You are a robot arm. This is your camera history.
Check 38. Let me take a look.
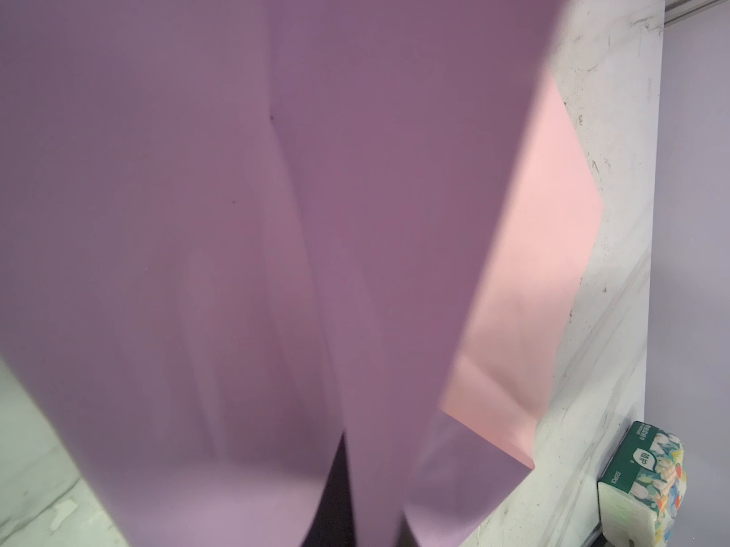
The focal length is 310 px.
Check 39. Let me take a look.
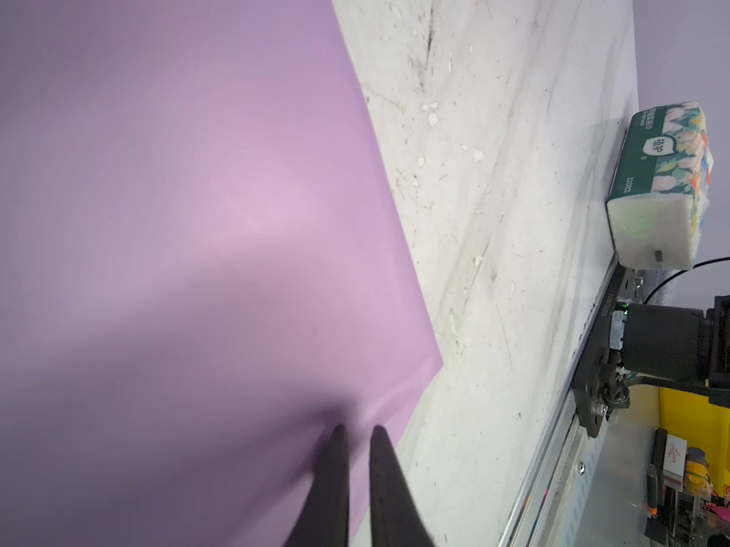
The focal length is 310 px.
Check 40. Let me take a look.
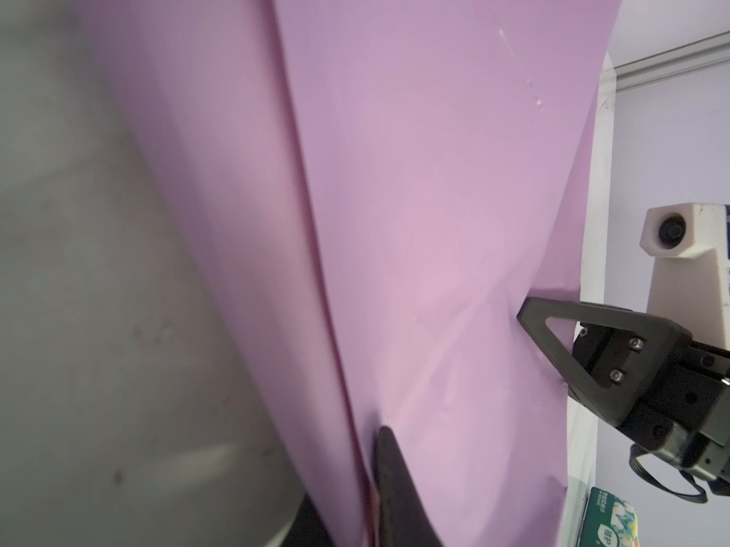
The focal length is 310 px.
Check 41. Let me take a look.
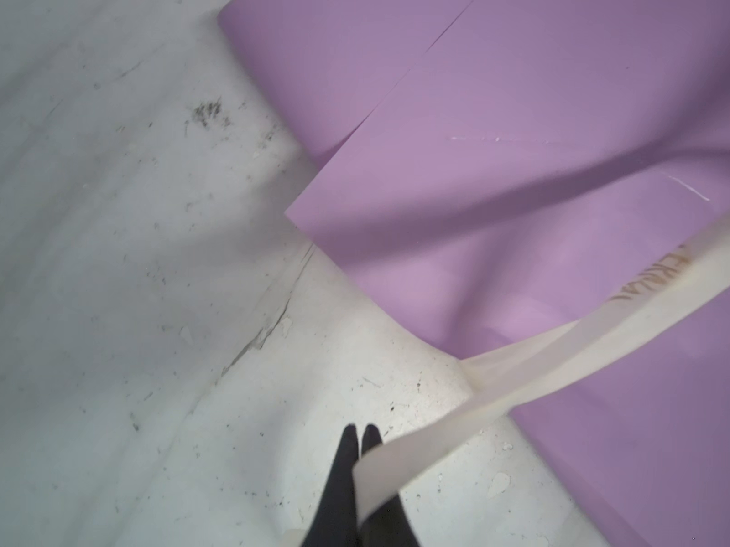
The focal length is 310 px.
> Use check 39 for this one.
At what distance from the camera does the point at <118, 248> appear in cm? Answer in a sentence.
The point at <118, 248> sits about 5.6 cm away.
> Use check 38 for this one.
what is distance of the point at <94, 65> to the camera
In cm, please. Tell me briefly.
10.4 cm.
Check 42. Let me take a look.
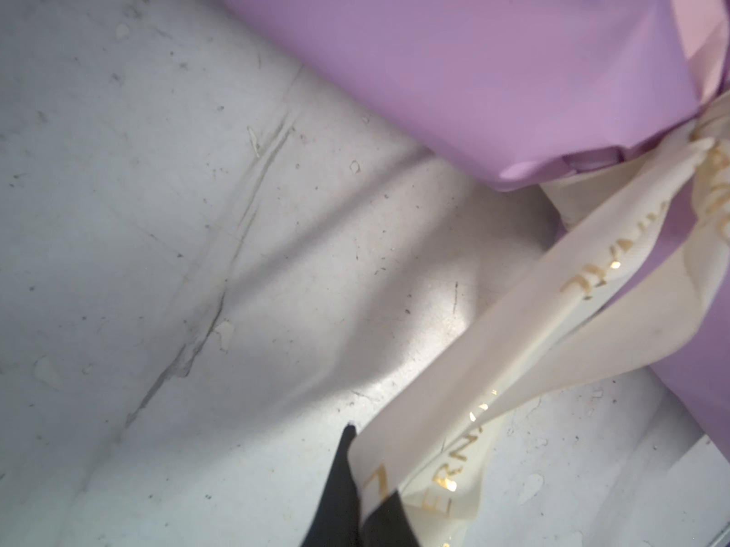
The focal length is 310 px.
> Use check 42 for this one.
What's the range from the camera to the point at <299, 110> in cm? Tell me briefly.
About 11.2 cm from the camera.
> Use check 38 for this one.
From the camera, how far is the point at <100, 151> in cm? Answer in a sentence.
Its depth is about 10.6 cm.
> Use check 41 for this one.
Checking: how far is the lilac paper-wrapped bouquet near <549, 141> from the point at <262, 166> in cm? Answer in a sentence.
The distance is about 15.5 cm.
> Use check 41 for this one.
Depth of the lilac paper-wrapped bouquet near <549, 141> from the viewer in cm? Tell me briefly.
About 15.0 cm from the camera.
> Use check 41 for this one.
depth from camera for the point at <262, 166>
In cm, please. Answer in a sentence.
It's about 18.4 cm away.
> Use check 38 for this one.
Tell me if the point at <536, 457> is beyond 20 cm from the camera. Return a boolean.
True
